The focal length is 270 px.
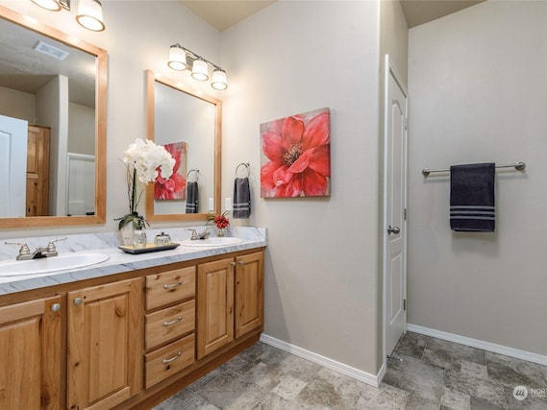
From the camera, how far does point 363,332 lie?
1756 mm

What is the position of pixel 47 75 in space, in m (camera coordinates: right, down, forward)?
(-1.30, -0.75, 1.59)

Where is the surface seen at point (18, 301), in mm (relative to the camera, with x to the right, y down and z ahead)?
(-964, 367, 1044)

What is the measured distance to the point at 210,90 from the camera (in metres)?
2.50

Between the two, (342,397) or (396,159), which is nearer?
(342,397)

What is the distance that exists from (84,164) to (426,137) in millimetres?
2640

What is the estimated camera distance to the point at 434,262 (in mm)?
2359

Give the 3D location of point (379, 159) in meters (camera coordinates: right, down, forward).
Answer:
(0.68, -0.29, 1.74)

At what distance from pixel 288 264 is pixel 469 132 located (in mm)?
1823

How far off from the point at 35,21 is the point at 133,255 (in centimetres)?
140

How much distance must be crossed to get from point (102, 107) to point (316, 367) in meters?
2.27

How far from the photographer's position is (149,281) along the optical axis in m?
1.45

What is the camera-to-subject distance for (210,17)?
2.41 m

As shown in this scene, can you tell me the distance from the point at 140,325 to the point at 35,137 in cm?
119

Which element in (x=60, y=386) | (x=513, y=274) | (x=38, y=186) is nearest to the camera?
(x=60, y=386)

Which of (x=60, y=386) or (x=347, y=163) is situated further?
(x=347, y=163)

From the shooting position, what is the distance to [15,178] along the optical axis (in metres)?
1.47

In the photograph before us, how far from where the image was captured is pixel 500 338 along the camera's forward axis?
6.85 feet

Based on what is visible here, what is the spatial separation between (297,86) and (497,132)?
1597 millimetres

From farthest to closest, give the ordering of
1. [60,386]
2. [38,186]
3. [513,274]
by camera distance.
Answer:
[513,274] → [38,186] → [60,386]

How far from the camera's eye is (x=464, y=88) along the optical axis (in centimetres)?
223

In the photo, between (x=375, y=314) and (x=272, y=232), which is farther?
(x=272, y=232)

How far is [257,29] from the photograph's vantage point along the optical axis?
232 centimetres
